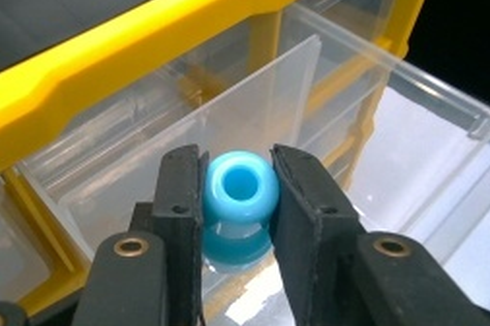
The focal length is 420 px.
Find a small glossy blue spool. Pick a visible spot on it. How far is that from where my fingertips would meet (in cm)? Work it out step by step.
Where the fingertips would meet: pixel (227, 185), depth ≈ 11.4 cm
Small glossy blue spool: pixel (241, 191), depth ≈ 10.0 cm
Forward = object depth − fingertip depth = 10.0 − 11.4 = -1.4 cm
Right of the fingertips ≈ 0.2 cm
Down from the fingertips ≈ 0.0 cm
Distance = √(forward² + right² + down²) = √((-1.4)² + 0.2² + 0.0²) = 1.4 cm
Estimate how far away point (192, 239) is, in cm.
7.7
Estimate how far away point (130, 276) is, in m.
0.064
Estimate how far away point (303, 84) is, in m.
0.172
